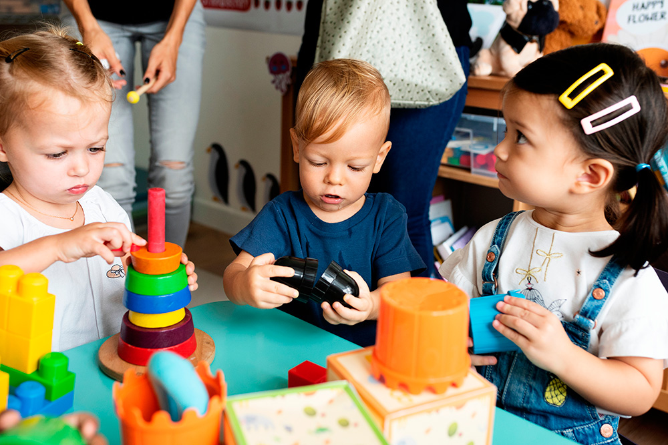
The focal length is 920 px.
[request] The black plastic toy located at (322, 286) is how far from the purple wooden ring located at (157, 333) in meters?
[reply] 0.171
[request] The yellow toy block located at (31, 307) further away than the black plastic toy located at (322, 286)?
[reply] No
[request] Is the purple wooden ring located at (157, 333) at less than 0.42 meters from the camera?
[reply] No
